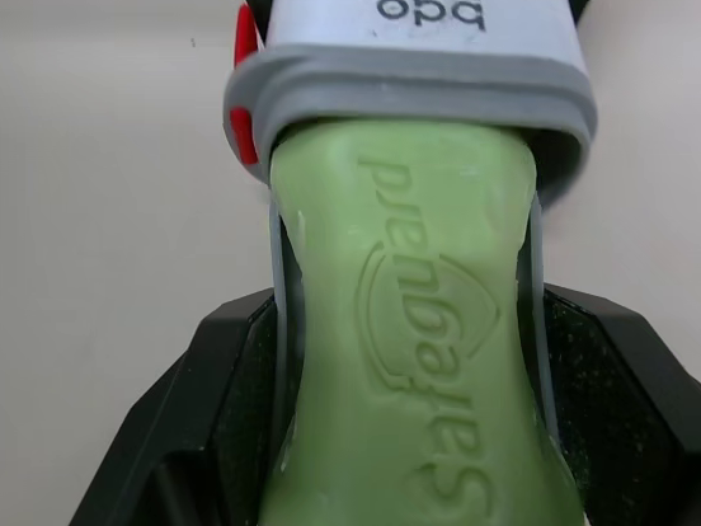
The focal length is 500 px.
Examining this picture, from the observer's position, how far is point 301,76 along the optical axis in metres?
0.08

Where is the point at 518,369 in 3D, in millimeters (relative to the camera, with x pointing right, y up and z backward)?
(25, -16, -74)

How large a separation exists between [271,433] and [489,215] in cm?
5.0

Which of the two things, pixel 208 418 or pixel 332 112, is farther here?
pixel 332 112

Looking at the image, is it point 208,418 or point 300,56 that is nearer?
point 208,418

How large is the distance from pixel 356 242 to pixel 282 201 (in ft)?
0.06

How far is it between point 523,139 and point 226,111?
53 mm

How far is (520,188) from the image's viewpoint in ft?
0.27

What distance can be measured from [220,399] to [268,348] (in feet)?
0.06

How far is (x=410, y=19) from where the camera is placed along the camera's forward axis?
0.286ft

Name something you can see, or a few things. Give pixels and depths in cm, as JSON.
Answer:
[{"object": "green soap bar", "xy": [419, 442], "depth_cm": 6.6}]

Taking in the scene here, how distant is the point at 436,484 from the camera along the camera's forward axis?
6.5 centimetres

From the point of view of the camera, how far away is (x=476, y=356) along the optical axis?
0.07 metres

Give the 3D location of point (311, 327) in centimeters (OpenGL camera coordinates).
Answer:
(-0.6, -1.0, -7.6)

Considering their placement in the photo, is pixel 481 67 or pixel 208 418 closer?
pixel 208 418

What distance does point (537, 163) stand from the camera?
0.09 m

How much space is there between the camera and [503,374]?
0.234 ft

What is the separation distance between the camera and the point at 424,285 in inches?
2.86
